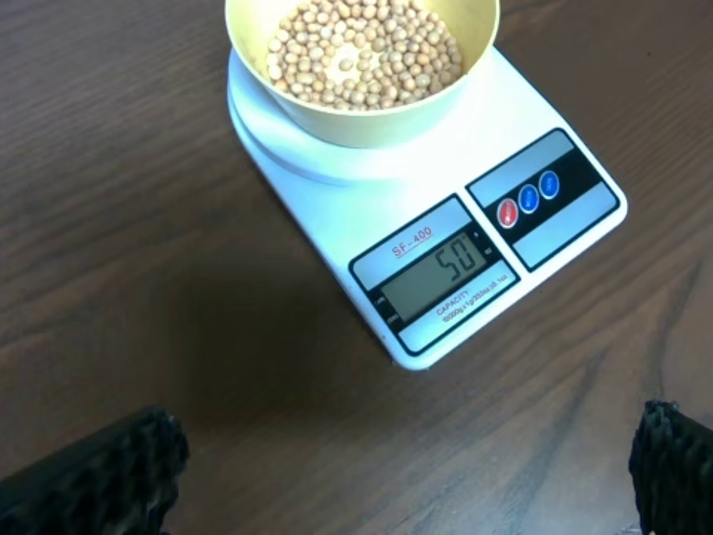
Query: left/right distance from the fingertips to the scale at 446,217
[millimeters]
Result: 18 right
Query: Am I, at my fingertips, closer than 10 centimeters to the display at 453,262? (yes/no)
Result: no
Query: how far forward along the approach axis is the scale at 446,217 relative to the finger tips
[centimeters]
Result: 16.0
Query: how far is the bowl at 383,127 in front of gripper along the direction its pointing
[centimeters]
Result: 15.0
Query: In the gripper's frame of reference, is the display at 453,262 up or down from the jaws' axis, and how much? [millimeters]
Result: 31 down
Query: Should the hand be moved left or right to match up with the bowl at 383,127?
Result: left
